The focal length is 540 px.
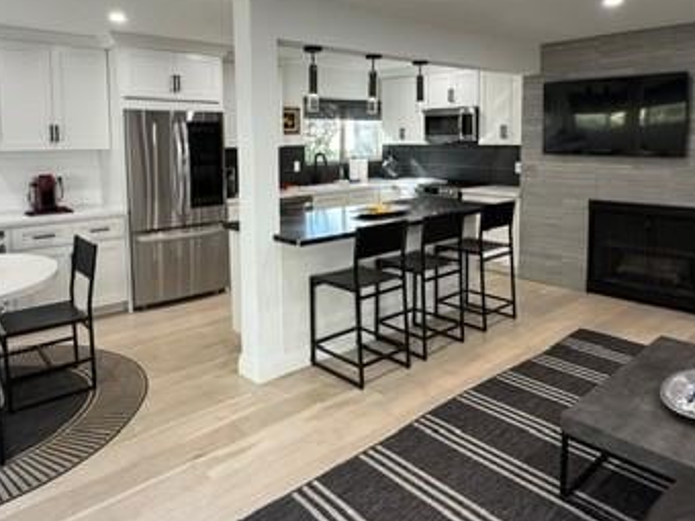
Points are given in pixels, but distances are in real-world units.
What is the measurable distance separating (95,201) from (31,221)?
0.85 meters

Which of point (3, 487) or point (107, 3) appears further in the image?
point (107, 3)

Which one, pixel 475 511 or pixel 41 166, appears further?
pixel 41 166

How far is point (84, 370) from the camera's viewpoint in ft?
12.5

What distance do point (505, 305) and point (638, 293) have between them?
129cm

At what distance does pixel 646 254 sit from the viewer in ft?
16.1

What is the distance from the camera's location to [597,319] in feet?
15.2

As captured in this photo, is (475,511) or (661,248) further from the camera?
(661,248)

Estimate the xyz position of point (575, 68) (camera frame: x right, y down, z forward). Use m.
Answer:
(2.24, -1.91, 5.03)

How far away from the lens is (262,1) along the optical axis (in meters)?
3.01

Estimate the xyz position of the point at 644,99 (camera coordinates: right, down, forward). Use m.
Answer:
(2.61, -1.44, 4.53)

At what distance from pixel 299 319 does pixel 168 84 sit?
266 centimetres

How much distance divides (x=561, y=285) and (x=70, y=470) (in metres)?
4.51

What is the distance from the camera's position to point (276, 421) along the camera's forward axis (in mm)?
3133

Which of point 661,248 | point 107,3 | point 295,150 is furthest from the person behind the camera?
point 295,150

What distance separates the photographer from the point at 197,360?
393cm

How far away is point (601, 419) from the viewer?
224 cm

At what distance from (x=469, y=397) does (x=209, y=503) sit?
1.59m

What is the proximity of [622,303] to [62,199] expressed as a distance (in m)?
5.25

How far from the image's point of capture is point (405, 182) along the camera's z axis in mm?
7066

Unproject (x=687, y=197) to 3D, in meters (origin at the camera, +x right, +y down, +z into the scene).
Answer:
(2.89, -0.57, 4.52)

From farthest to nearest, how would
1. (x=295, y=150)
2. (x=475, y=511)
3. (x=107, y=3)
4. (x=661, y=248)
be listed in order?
1. (x=295, y=150)
2. (x=661, y=248)
3. (x=107, y=3)
4. (x=475, y=511)

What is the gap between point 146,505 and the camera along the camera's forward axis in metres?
2.51
